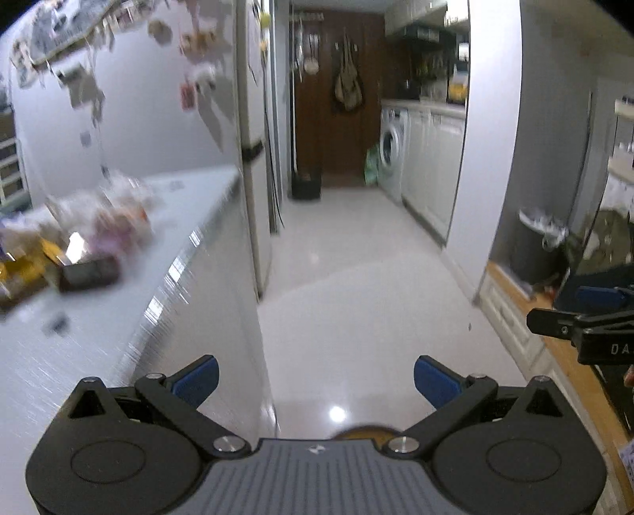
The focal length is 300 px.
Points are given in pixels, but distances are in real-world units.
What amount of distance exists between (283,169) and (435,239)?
1547 millimetres

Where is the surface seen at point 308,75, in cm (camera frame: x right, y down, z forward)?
(-7.6, -213.9, 238.2)

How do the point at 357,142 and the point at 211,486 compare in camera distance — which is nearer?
the point at 211,486

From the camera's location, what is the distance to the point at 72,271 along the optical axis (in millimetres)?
188

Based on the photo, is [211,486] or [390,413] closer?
[211,486]

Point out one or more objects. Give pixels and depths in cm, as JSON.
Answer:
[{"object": "white liner", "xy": [556, 231], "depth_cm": 88.6}, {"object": "pale counter", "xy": [119, 317], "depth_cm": 17.0}, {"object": "brown door", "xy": [341, 99], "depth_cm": 255.8}, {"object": "glossy white floor", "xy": [357, 277], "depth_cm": 155.2}, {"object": "washing machine", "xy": [392, 151], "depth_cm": 232.0}]

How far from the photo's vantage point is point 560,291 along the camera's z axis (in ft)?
2.705

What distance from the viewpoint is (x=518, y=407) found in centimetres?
6.7

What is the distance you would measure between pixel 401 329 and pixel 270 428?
2.402ft

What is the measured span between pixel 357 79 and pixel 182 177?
9.341 ft

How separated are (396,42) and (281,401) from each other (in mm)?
3011

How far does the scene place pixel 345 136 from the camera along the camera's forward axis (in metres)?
2.795

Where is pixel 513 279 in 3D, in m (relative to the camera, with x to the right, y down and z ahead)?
(0.846, -0.043, 1.071)

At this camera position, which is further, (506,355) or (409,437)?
(506,355)

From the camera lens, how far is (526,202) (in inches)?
39.71

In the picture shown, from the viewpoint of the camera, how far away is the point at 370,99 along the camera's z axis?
258.1 cm

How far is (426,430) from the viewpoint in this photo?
0.214 feet

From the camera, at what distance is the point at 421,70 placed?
2.249m
